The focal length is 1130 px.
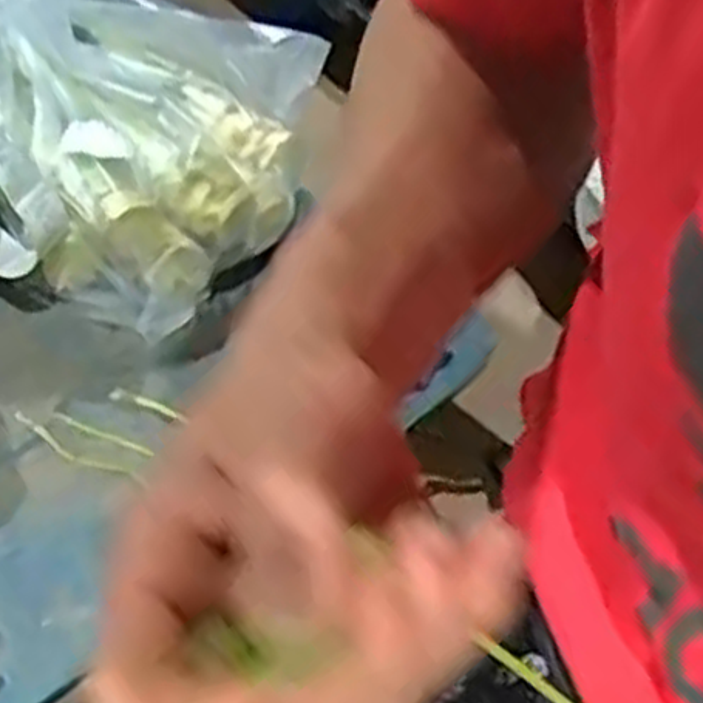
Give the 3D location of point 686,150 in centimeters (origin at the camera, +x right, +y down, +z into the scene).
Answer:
(7.8, -4.7, 27.7)

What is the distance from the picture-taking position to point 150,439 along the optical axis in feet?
2.67

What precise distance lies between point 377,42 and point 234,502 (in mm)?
235

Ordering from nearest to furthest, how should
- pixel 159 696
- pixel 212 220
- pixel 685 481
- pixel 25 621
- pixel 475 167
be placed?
pixel 159 696
pixel 685 481
pixel 475 167
pixel 25 621
pixel 212 220

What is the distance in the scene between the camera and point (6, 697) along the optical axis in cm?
64.9

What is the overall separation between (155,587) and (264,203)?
0.65 meters

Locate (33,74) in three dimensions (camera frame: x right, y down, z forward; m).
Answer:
(-0.251, -0.218, 0.888)

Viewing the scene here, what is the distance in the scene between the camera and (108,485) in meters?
0.77

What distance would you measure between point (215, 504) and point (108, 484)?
0.52 meters

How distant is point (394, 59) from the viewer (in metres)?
0.43

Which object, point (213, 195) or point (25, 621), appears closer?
point (25, 621)

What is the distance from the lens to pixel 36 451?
0.76 metres

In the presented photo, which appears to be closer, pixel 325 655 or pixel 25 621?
pixel 325 655

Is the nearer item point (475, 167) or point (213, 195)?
point (475, 167)

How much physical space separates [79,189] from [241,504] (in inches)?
24.25

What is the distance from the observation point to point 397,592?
25.8cm

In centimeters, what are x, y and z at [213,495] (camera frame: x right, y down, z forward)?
(-3.4, 3.5, 27.2)

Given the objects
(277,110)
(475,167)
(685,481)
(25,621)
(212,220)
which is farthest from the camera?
(277,110)

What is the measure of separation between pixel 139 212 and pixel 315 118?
211mm

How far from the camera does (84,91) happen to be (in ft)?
2.92

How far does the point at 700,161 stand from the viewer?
0.27 m

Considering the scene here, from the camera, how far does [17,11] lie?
3.082ft

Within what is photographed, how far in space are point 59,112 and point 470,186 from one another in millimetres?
553
